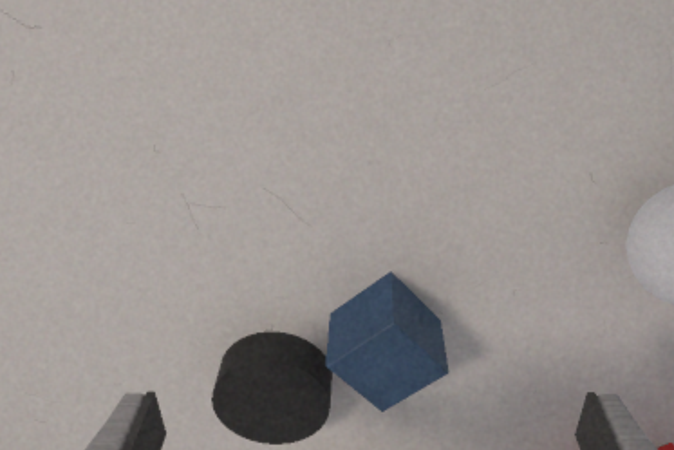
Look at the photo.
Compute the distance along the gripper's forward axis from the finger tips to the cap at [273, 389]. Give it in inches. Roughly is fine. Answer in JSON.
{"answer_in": 2}

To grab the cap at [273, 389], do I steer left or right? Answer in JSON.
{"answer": "left"}

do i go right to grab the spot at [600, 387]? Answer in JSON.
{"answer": true}

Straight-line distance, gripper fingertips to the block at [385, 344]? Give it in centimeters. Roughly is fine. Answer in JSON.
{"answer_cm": 4}

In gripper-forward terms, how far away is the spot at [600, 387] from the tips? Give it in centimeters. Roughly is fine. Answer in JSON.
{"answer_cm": 6}

